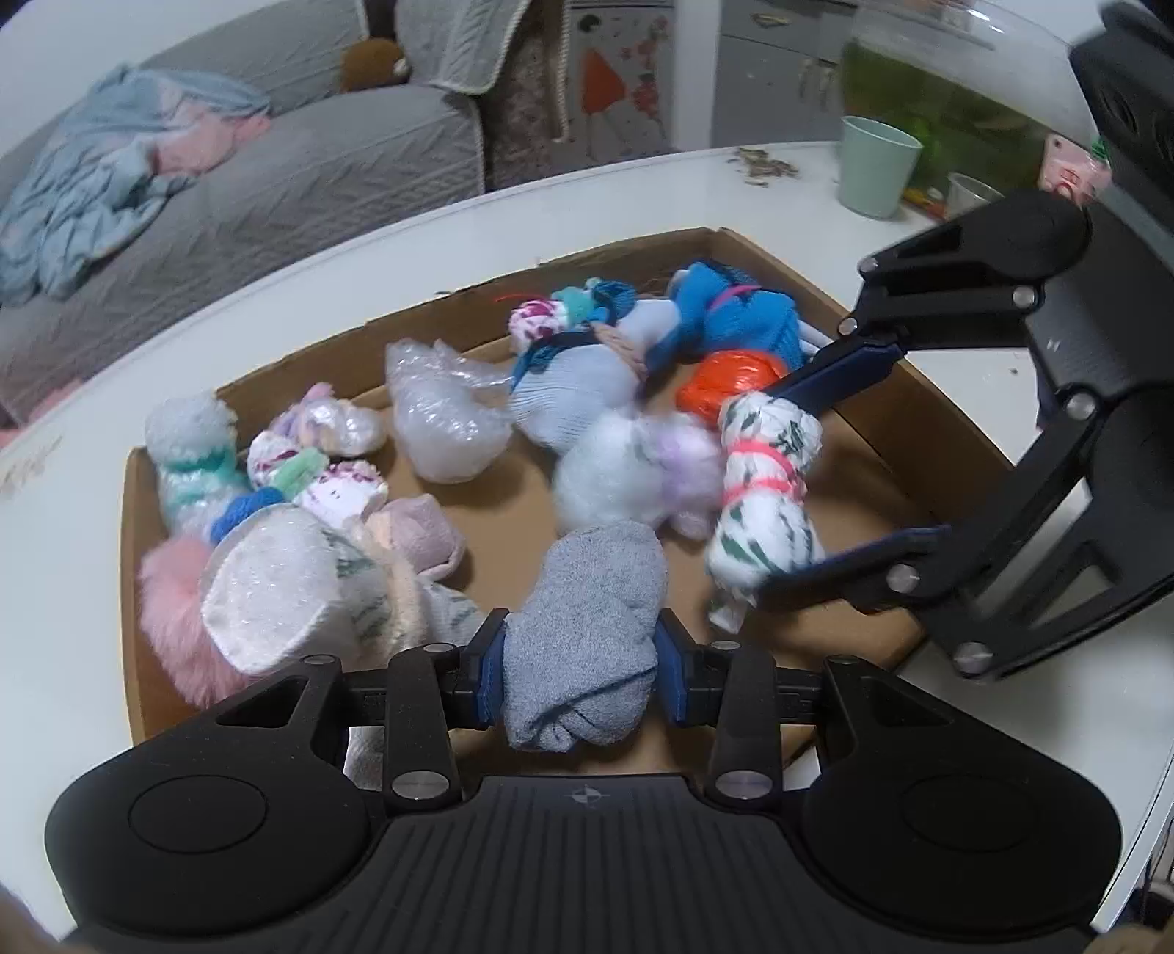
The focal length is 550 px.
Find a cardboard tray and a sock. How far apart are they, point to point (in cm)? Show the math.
Cardboard tray: pixel (902, 459), depth ≈ 22.6 cm
Sock: pixel (580, 657), depth ≈ 12.7 cm
Difference across the image ≈ 15.8 cm
Depth difference = 22.6 − 12.7 = 9.9 cm
Distance = √(difference across the image² + depth difference²) = √(15.8² + 9.9²) = 18.6 cm
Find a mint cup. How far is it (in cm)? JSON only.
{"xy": [878, 157], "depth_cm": 35.6}
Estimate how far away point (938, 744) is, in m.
0.061
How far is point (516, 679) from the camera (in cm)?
12.7
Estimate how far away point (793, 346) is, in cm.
22.7
